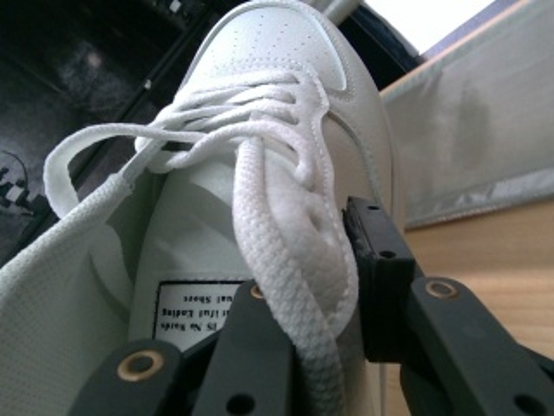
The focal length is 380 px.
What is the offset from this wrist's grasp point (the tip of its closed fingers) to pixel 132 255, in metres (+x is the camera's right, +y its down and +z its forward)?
(-0.063, 0.009, 0.016)

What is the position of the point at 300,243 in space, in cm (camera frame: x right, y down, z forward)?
(0.5, 0.7, 7.2)

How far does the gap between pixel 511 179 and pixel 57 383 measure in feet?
1.026

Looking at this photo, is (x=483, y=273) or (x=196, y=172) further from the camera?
(x=483, y=273)

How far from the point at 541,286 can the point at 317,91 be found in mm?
193

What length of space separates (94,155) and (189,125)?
1.305 m

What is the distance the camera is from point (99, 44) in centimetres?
133.5

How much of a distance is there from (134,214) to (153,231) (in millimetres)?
11

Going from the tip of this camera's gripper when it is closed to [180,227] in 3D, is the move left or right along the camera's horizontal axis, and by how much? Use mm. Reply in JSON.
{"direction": "left", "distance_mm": 46}

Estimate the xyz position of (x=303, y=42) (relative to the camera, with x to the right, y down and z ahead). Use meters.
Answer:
(0.013, -0.076, 0.173)

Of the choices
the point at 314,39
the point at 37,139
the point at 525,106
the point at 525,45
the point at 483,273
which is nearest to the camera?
the point at 314,39

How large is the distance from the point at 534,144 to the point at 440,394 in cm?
29.4

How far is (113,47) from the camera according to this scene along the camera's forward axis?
1.356 metres

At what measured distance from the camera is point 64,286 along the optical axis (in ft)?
0.303

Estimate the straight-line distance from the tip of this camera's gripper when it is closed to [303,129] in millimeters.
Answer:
31

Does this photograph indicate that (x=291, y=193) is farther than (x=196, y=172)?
No

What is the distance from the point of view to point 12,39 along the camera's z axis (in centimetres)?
121.7

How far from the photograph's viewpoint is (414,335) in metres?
0.071

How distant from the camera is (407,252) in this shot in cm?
7.9

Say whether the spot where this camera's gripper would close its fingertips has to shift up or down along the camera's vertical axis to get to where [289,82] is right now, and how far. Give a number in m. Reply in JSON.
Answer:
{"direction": "up", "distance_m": 0.056}

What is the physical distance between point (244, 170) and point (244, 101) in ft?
0.208

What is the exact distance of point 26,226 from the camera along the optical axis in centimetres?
115.9

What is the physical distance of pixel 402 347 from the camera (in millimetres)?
76

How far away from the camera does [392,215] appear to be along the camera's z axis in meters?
0.167

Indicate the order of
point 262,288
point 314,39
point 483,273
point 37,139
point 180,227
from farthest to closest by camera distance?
point 37,139, point 483,273, point 314,39, point 180,227, point 262,288

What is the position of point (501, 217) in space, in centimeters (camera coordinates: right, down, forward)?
(17.2, 0.7, 27.8)
